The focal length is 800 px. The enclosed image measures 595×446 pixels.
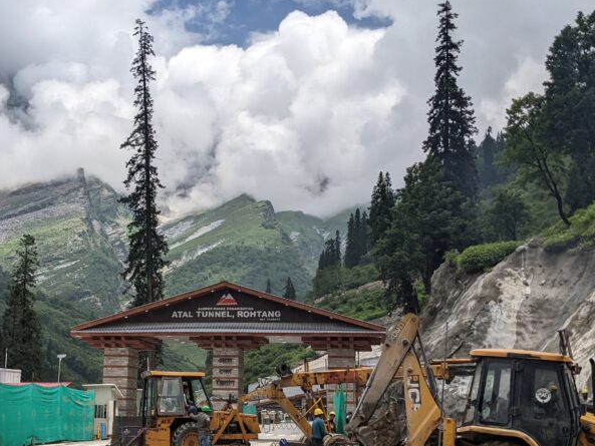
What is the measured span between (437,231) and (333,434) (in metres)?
42.1

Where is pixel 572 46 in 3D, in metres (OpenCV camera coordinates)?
(17.93, -11.55, 53.91)

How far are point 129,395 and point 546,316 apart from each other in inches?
791

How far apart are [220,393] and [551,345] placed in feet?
49.1

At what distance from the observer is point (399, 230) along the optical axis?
210 ft

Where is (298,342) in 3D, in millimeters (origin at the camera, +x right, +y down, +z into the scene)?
(30, 5804, 38786)

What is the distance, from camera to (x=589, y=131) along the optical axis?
5264 centimetres

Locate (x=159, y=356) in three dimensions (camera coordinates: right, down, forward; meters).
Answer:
(-9.44, 9.09, 53.73)

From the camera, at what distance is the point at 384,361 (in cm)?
1458

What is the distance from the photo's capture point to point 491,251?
46810 mm

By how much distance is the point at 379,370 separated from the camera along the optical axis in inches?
581

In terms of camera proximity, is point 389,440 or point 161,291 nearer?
point 389,440

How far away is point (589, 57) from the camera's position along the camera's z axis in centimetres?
5336

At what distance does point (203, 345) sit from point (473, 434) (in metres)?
27.4

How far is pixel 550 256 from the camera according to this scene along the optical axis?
40.5 meters

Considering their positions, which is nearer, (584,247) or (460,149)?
(584,247)

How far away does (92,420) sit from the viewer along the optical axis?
41574mm

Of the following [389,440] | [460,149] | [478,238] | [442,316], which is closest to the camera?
[389,440]

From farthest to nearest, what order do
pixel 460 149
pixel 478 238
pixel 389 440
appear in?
pixel 460 149 > pixel 478 238 > pixel 389 440

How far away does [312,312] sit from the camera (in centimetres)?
3732

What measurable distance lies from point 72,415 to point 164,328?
627cm

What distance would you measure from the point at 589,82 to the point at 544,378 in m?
45.2
